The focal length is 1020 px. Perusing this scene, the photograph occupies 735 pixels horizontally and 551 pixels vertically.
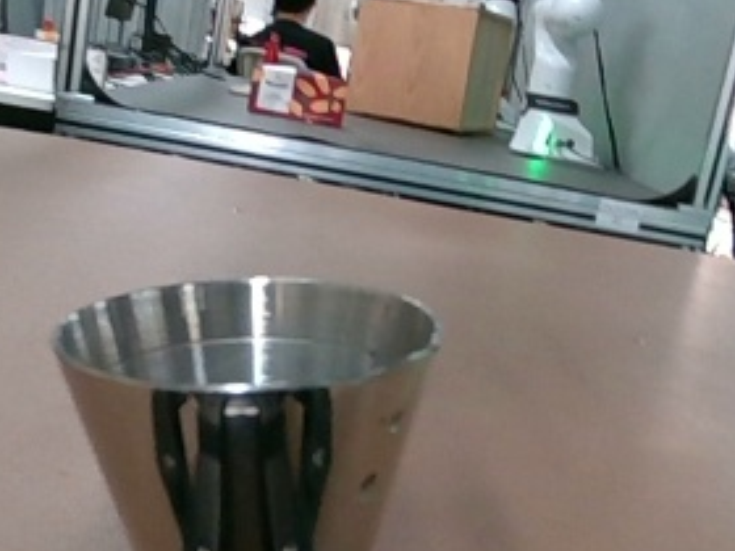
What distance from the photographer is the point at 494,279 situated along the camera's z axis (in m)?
0.850

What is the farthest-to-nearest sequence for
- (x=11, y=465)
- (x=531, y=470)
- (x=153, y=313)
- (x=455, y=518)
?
1. (x=531, y=470)
2. (x=455, y=518)
3. (x=11, y=465)
4. (x=153, y=313)

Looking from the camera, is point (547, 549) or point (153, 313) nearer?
point (153, 313)

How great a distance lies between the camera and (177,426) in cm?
10.2

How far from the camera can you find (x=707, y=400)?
0.604 meters

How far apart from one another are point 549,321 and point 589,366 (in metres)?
0.111

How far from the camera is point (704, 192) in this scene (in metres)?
1.871

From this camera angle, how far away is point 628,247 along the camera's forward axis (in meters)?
1.209

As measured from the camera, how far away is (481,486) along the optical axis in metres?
0.405

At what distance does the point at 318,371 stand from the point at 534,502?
0.934 ft

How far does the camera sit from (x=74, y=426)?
0.388m

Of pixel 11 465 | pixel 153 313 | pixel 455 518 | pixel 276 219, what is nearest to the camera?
pixel 153 313

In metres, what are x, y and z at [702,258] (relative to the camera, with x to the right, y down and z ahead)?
(0.400, -0.019, 1.236)

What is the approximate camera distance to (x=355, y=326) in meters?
0.136

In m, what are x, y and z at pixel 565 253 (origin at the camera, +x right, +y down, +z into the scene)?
(0.206, -0.022, 1.075)

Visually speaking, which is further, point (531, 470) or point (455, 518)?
point (531, 470)

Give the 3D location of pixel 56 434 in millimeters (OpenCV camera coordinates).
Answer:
(-117, 60, 376)

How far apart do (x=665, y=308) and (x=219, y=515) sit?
813 mm

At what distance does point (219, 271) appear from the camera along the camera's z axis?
696 millimetres

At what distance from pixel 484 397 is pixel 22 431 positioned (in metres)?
0.245

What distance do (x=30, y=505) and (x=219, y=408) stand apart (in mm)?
244

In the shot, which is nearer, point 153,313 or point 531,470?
point 153,313
